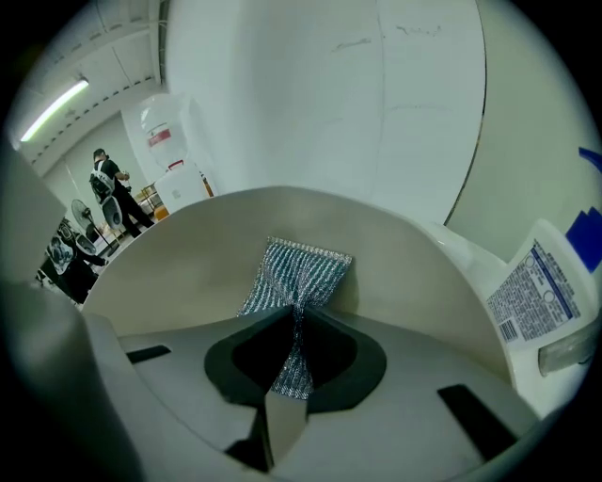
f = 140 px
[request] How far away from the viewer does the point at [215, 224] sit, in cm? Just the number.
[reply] 15.7
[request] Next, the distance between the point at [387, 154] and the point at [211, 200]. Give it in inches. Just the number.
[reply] 8.3
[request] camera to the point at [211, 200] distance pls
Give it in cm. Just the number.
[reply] 15.2
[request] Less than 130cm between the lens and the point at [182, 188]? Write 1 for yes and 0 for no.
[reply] 1
